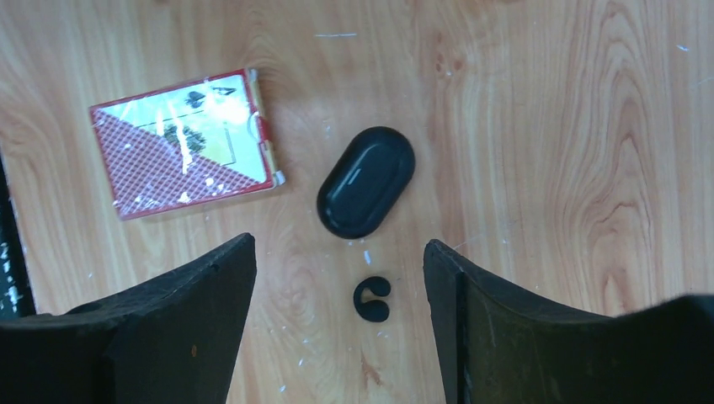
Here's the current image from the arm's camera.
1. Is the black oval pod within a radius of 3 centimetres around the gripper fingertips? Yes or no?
no
